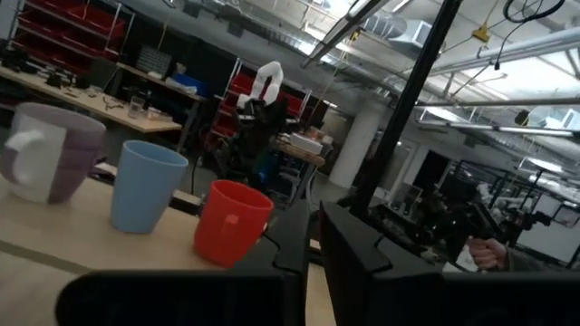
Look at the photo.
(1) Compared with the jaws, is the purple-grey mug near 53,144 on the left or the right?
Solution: left
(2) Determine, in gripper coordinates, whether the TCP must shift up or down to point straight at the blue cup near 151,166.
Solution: down
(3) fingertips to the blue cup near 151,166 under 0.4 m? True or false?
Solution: true
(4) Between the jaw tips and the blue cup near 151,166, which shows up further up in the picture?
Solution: the blue cup near 151,166
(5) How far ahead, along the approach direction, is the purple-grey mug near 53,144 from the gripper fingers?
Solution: approx. 21.3 cm
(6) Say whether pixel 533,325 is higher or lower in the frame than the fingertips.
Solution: lower
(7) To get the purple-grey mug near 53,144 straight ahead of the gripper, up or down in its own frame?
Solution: down
